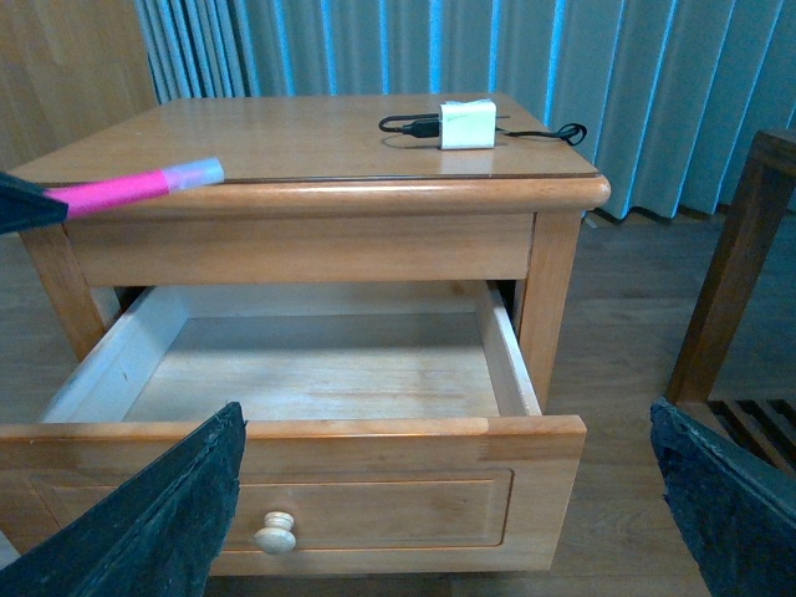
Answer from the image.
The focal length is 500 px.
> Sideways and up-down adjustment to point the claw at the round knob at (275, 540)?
left 8.2 centimeters; down 19.8 centimeters
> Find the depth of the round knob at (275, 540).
29.3 centimeters
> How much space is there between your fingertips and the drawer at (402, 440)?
18.4 centimeters
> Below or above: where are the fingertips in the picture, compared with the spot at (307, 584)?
above
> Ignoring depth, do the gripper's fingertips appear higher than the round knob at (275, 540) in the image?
yes
